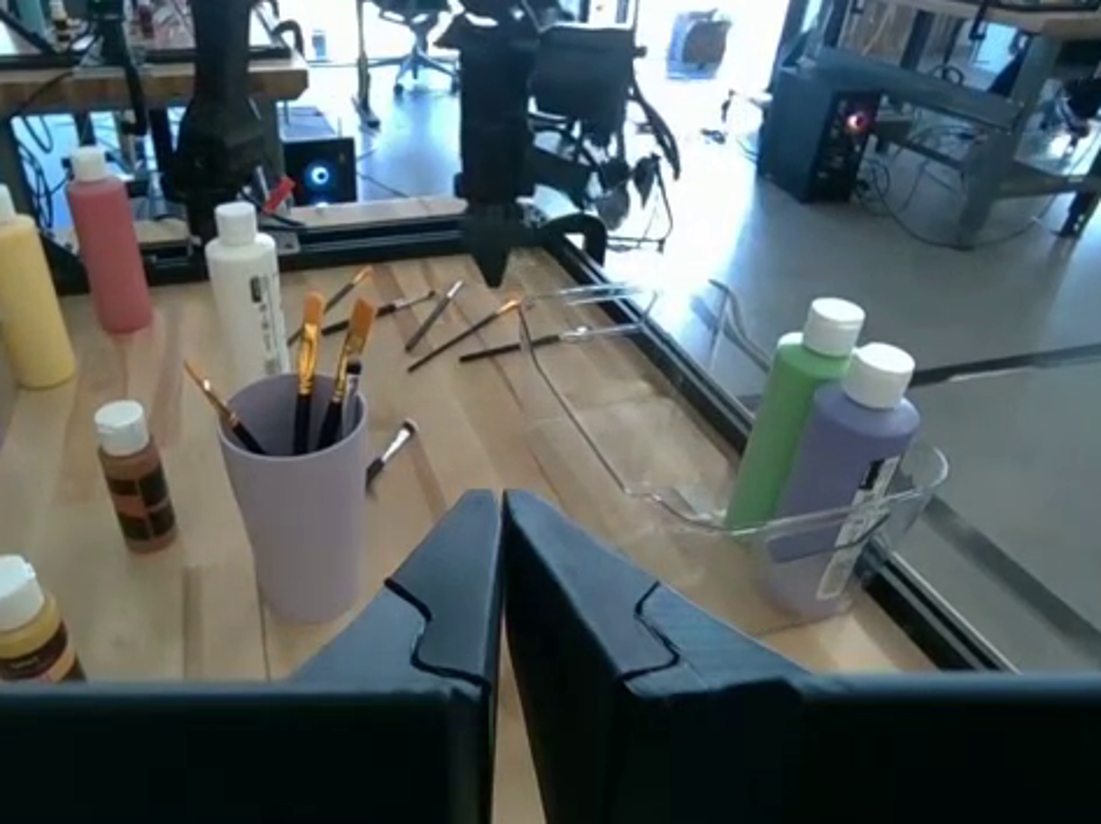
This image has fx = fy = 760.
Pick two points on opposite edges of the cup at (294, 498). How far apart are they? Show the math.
Actual span ≈ 14.1 cm
Edge pixels: (294, 375), (294, 620)
Apparent span = 620 − 375 = 245 px
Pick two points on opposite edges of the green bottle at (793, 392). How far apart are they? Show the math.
Actual span ≈ 15.5 cm
Edge pixels: (727, 526), (839, 301)
Apparent span = √((839 − 727)² + (526 − 301)²) = 251 px
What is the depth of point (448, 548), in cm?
8.4
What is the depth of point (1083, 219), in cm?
302.0
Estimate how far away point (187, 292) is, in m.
0.776
